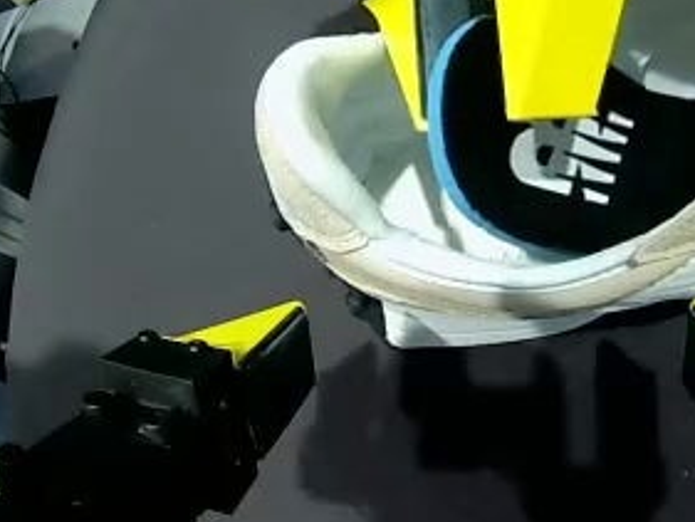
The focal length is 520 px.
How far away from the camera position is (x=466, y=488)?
7.37 inches

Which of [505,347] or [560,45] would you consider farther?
[505,347]

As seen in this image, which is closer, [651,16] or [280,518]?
[651,16]

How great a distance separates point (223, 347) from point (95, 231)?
21.8 centimetres

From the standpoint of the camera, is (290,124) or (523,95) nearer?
(523,95)

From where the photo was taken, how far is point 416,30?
10.6 cm

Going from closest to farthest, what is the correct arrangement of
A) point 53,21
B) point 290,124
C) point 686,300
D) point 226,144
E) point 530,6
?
point 530,6 < point 290,124 < point 686,300 < point 226,144 < point 53,21

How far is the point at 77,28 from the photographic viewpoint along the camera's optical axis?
0.693m

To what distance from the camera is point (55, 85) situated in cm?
67.7

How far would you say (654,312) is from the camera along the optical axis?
0.571ft

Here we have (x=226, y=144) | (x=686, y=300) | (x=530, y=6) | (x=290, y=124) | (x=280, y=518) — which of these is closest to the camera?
(x=530, y=6)

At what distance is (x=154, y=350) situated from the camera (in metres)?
0.087

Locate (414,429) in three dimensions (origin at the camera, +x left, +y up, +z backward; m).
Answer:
(-0.022, -0.067, -0.199)

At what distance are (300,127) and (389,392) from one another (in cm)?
12.9

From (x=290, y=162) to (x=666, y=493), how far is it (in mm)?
177

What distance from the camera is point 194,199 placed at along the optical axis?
0.256m

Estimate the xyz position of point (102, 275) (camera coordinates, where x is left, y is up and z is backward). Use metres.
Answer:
(0.136, -0.016, -0.268)

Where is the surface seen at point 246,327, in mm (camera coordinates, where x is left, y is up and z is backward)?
(21, -14, -106)

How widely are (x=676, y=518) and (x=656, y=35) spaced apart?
0.176 meters

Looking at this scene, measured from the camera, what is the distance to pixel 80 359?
26.3 cm

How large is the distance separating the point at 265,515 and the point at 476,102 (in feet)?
0.636

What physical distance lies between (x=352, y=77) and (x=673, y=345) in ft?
0.496

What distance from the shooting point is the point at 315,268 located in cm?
22.6
